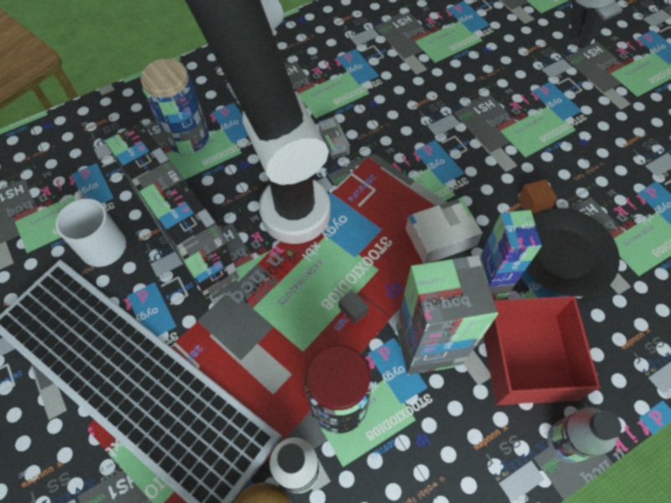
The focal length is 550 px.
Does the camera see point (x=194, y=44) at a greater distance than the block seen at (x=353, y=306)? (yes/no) Yes.
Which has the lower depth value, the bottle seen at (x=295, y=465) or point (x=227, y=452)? bottle seen at (x=295, y=465)
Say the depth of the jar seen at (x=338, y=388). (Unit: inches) 23.5
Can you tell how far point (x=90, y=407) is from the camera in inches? 28.5
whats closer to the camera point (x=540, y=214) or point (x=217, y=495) point (x=217, y=495)
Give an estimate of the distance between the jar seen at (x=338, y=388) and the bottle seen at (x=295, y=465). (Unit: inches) 3.7
